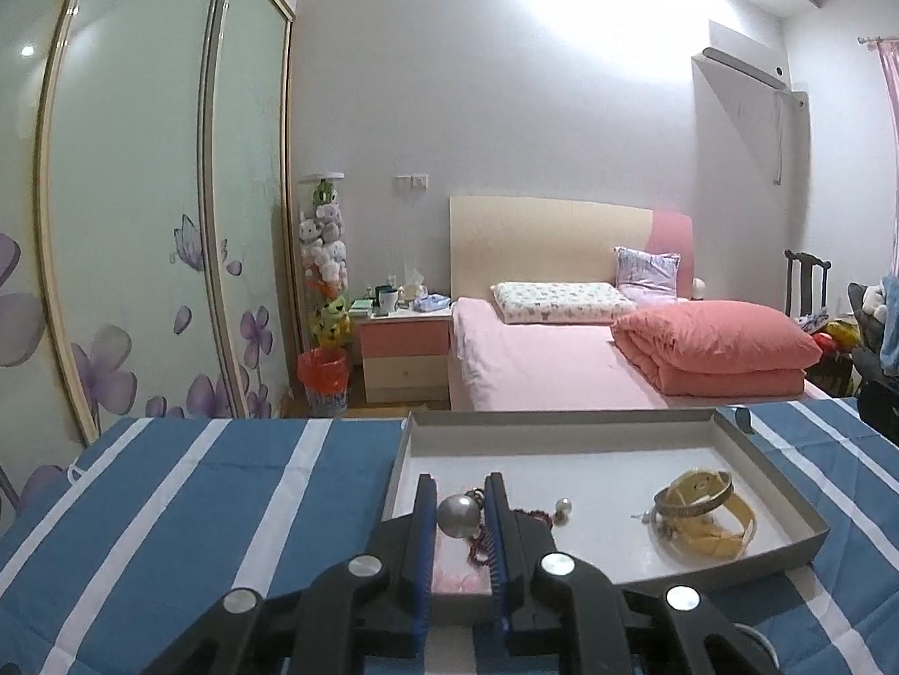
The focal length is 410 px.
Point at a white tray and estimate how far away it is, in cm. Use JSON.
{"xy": [608, 462], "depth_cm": 35.8}
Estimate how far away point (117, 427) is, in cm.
40.1
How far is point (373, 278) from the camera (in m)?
2.154
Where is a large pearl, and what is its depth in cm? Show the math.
Location: (456, 513)
Edge pixels: (458, 494), (458, 538)
Apparent size = 538 - 494 = 44 px
Actual size ≈ 1.4 cm
Depth = focal length * actual size / apparent size = 410 * 1.4 / 44 = 13.0 cm
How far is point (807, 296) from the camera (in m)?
1.854
